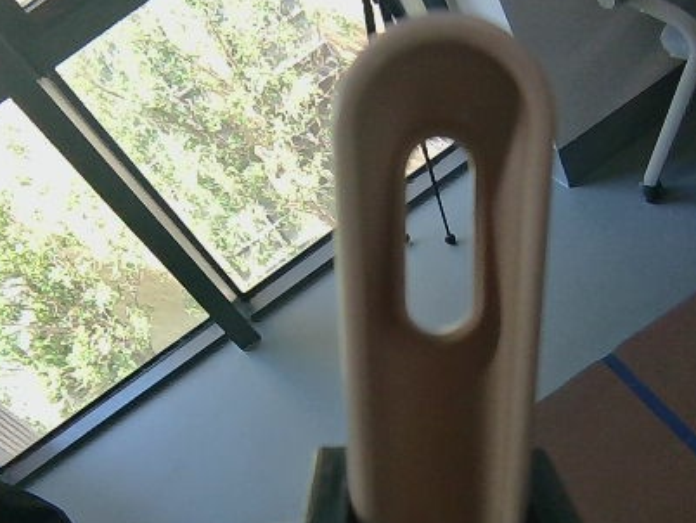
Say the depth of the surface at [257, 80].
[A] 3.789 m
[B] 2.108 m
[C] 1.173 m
B
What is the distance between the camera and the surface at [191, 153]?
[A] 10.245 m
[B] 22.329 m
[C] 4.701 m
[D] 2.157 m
D
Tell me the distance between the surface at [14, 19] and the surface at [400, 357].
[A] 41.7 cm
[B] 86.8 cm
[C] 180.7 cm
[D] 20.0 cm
C
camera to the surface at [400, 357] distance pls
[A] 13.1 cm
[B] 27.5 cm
A
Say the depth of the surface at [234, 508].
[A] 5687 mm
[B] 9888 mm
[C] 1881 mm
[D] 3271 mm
C
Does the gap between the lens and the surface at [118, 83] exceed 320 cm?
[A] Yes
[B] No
B
